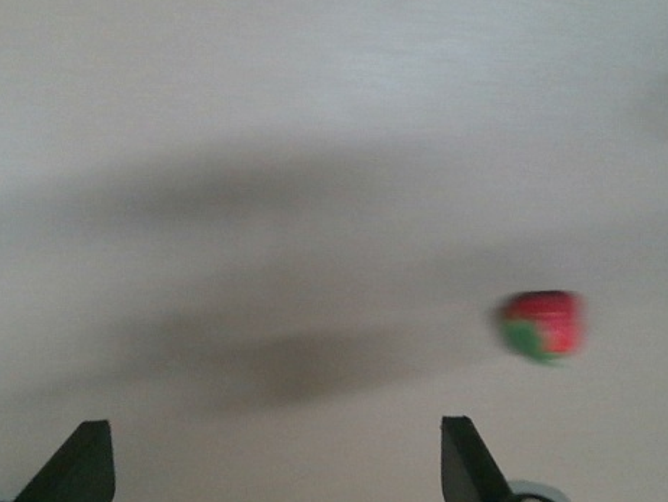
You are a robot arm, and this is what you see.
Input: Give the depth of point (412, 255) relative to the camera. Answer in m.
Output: 0.262 meters
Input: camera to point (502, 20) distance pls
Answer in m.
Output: 0.237 meters
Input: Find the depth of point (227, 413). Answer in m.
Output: 0.280 meters
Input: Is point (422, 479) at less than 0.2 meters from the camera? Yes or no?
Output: no
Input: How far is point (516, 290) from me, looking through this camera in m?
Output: 0.266 meters
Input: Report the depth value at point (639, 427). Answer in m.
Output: 0.281 meters
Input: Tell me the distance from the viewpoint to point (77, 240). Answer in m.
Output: 0.259 meters
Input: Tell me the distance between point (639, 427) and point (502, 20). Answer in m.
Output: 0.205 meters
